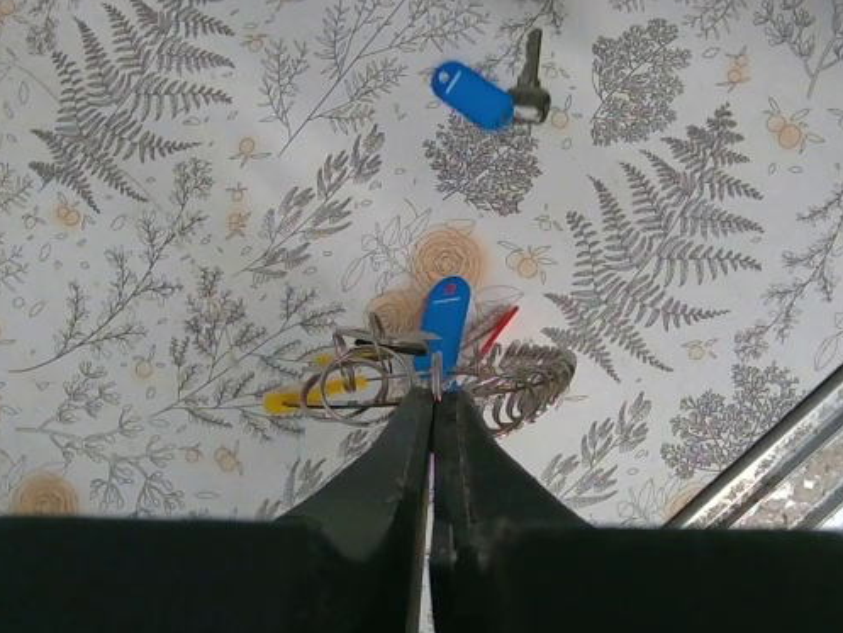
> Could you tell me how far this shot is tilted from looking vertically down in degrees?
5
